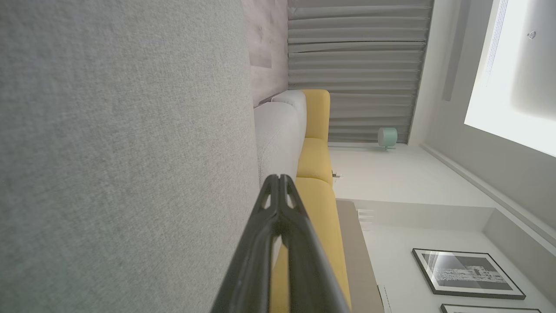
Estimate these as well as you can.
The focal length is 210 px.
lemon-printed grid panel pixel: lemon-printed grid panel not visible
pixel of the pleated grey curtain: <356, 65>
